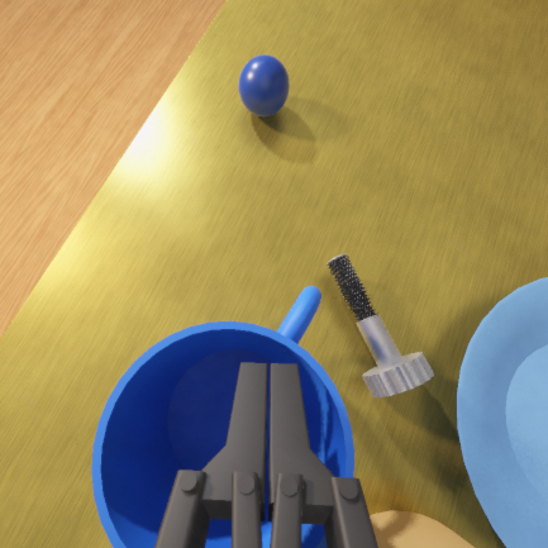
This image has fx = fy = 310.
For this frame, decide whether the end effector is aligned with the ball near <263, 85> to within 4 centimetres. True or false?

false

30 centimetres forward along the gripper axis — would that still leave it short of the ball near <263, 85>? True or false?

false

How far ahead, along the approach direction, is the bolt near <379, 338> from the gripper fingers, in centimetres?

5.9 centimetres forward.

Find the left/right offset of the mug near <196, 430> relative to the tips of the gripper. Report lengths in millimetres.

Estimate: 43 millimetres to the left.

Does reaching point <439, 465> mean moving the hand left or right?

Hmm, right.

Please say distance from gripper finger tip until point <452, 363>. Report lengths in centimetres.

The fingertips are 16.1 centimetres from point <452, 363>.

